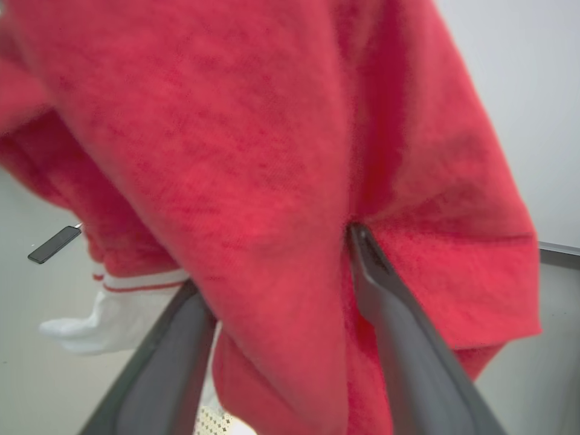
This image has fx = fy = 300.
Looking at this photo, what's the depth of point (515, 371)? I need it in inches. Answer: 19.1 inches or so.
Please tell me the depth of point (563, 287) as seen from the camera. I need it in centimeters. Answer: 58.4 centimeters, roughly.
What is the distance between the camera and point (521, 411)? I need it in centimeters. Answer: It's 44.0 centimeters away.
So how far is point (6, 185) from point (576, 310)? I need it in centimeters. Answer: Estimated: 224.8 centimeters.
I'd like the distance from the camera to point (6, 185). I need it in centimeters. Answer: The depth is 148.0 centimeters.
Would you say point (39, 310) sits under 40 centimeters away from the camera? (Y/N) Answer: N
